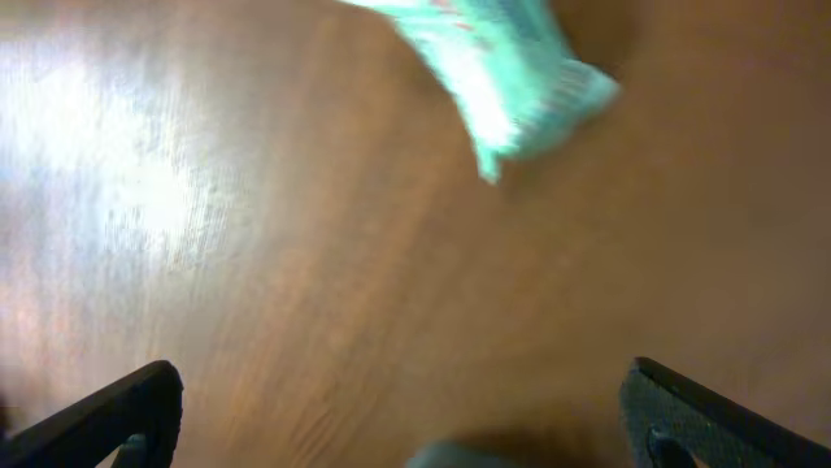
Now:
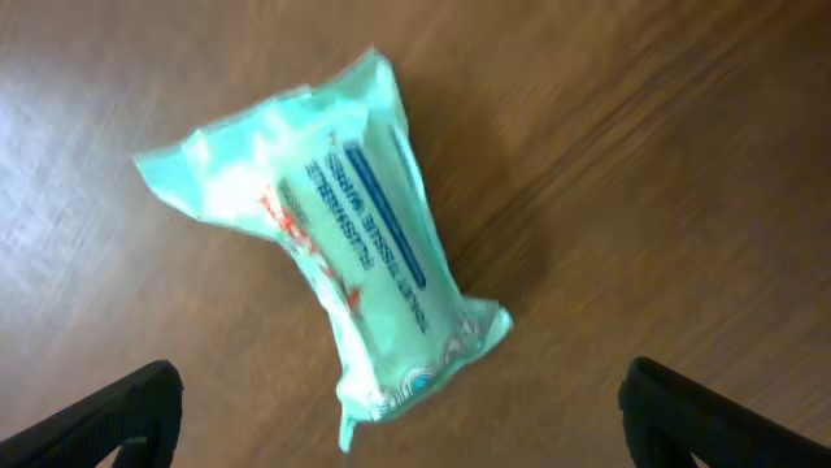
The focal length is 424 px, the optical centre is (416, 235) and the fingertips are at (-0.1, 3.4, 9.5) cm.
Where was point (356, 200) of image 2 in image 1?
out of view
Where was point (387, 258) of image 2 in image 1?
[511, 13]
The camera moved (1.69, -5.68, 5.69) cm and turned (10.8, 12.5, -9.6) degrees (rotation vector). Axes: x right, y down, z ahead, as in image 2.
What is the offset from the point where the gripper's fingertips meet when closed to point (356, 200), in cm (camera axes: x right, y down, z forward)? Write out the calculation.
Match in image 1: out of view, so can't triangulate
Depth by eye ≈ 12.3 cm
Right of the camera = (x − centre x) × depth / focal length = (356 − 416) × 12.3 / 424 = -1.7 cm
Down from the camera = (y − centre y) × depth / focal length = (200 − 235) × 12.3 / 424 = -1.0 cm
Offset = (right, down, depth) − fingertips = (-1.7, -1.0, 12.3) − (-0.1, 3.4, 9.5) = (-1.6, -4.4, 2.8) cm
Between the fingers? no
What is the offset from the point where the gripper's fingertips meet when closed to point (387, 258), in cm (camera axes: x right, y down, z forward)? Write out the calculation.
Match in image 1: (511, 13)
Lens distortion: small
Without the rotation = (511, 13) rotated by (-10.8, -12.5, 9.6) degrees = (439, 121)
Shift in y = 121 − 258 = -137 px
Pixels from centre = 121 − 235 = -114 px
Depth = (focal length × move down − pixels from centre × move ahead) / shift = (424 × (-5.68) − (-114) × 5.69) / (-137) = (-2408.32 − (-648.66)) / (-137) = -1759.66 / (-137) = 12.8 cm
Right of the camera = (x − centre x) × depth / focal length = (387 − 416) × 12.8 / 424 = -0.9 cm
Down from the camera = (y − centre y) × depth / focal length = (258 − 235) × 12.8 / 424 = 0.7 cm
Offset = (right, down, depth) − fingertips = (-0.9, 0.7, 12.8) − (-0.1, 3.4, 9.5) = (-0.8, -2.7, 3.3) cm
Between the fingers? no
